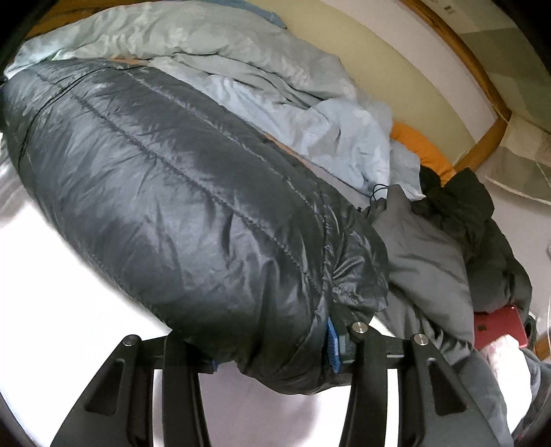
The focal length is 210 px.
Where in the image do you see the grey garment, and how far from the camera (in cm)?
[424, 265], 21.6 cm

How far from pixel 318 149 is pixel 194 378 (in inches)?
18.89

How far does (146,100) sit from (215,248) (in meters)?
0.085

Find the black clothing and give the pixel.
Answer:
(461, 206)

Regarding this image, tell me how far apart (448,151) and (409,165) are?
0.502m

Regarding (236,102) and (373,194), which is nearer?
(236,102)

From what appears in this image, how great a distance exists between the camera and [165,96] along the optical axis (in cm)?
8.7

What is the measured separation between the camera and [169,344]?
0.065 metres

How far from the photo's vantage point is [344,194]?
1.441 ft

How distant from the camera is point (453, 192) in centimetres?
42.9

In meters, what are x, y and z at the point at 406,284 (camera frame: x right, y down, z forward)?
(0.159, 0.064, 0.216)

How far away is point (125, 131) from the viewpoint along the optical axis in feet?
0.217

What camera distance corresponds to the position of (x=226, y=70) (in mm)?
449

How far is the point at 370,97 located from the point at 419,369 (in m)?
0.823

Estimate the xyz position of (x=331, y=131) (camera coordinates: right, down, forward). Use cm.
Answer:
(13.5, -24.4, 45.9)

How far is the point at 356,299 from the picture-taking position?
0.105 meters

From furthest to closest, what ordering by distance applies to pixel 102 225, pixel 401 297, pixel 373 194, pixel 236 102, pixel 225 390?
pixel 373 194
pixel 236 102
pixel 401 297
pixel 225 390
pixel 102 225

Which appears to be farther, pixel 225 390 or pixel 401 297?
pixel 401 297

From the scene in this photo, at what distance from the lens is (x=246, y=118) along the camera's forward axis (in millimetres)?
410
